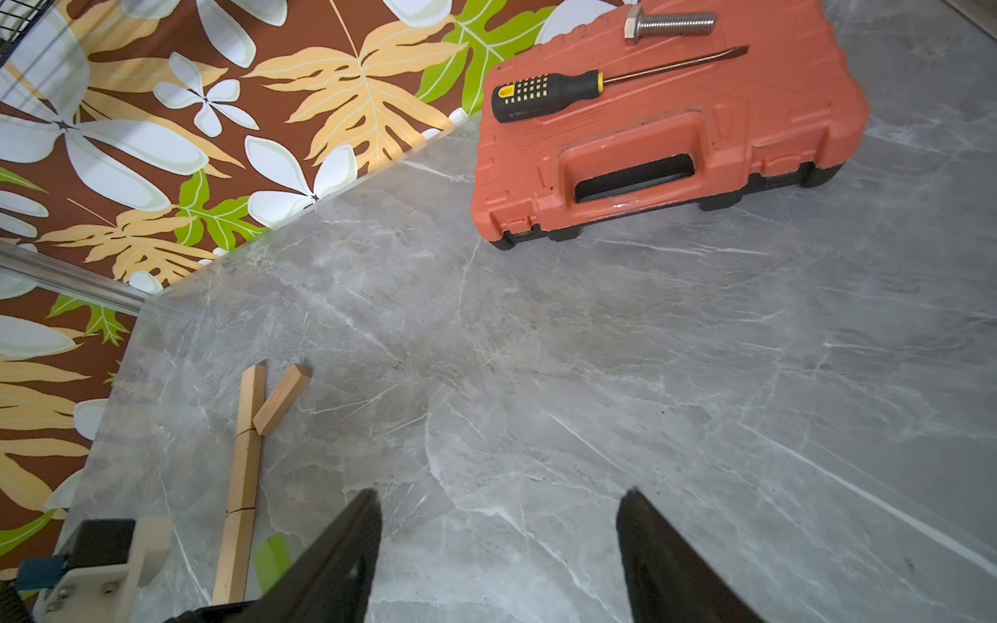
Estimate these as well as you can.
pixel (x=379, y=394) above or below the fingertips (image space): above
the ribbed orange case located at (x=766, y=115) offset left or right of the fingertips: right by 0.17 m
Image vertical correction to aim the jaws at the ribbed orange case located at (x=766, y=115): up
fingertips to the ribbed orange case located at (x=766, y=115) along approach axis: 0.19 m
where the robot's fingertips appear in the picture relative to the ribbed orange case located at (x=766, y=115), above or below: below
